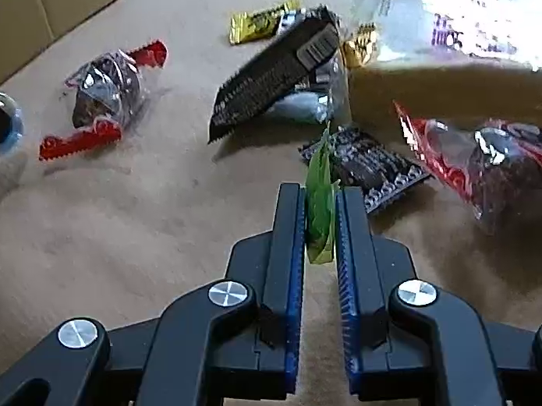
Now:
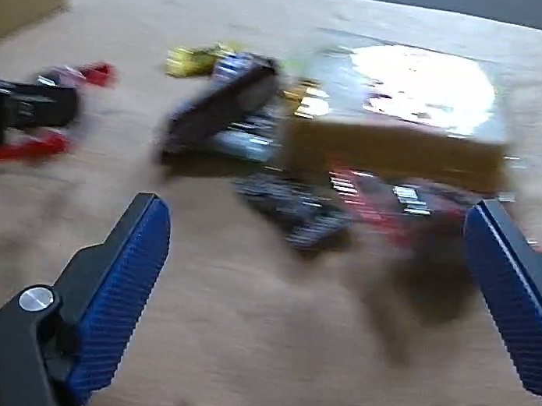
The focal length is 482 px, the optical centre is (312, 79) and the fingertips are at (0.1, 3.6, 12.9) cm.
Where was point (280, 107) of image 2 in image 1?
[343, 59]
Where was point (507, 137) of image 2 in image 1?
out of view
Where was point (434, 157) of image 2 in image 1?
[514, 95]
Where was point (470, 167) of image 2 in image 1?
out of view
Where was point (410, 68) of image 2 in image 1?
[480, 1]
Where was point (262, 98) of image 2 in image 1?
[325, 53]
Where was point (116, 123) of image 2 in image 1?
[173, 101]
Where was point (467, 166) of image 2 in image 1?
out of view
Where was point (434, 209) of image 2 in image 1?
[515, 154]
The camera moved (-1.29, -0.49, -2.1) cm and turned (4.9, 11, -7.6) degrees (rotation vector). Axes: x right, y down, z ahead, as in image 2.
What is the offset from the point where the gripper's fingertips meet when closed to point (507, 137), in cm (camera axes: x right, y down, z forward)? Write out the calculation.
Same point in image 1: out of view, so can't triangulate
Depth: about 20.8 cm
Right of the camera: about 9.0 cm
Down from the camera: about 2.7 cm
From the fingertips = (right, down, depth) - fingertips = (9.0, 2.7, 20.8) - (0.1, 3.6, 12.9) = (8.9, -0.9, 7.9) cm
Is that point where the fingertips would close? no
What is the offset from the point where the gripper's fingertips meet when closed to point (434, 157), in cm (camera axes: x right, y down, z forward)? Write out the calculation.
Same point in image 1: (514, 95)
Lens distortion: too large to triangulate
Depth: about 21.0 cm
Right of the camera: about 5.5 cm
Down from the camera: about 3.6 cm
From the fingertips = (right, down, depth) - fingertips = (5.5, 3.6, 21.0) - (0.1, 3.6, 12.9) = (5.4, 0.0, 8.1) cm
Is that point where the fingertips would close? no
